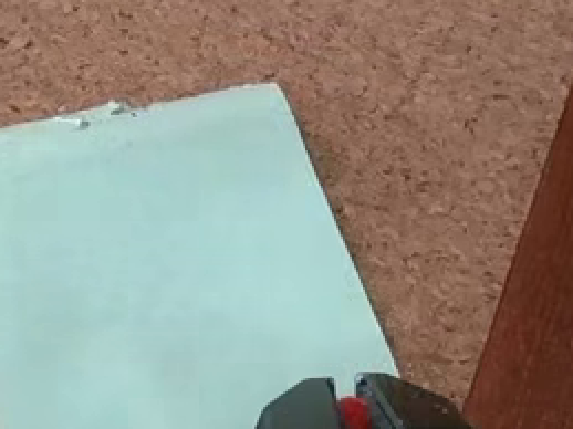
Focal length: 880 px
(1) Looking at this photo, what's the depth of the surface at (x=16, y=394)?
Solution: 10.5 centimetres.
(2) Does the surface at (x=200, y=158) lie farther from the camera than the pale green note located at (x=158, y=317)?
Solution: Yes.
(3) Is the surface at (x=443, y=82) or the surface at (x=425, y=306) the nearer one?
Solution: The surface at (x=425, y=306).
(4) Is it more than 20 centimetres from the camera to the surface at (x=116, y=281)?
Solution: No.
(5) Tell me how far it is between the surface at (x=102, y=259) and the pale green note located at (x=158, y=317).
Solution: 1.3 centimetres.
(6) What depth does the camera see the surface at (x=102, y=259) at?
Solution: 12.0 centimetres.
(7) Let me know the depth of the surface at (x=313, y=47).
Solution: 15.5 centimetres.
